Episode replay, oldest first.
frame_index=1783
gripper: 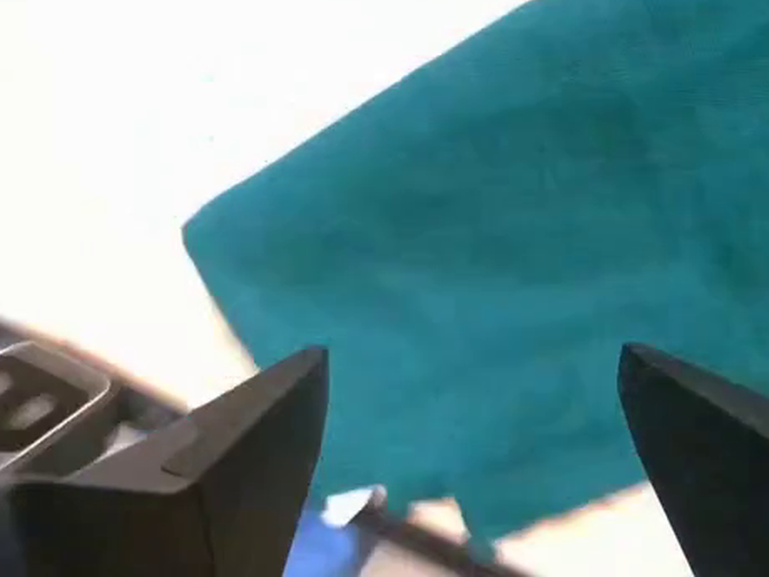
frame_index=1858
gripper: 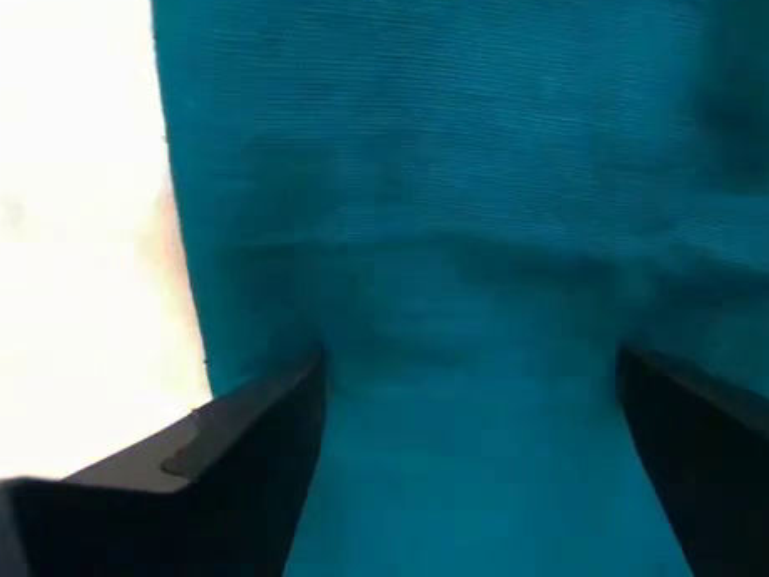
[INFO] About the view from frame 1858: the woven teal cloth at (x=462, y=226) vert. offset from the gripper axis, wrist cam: 3 cm up
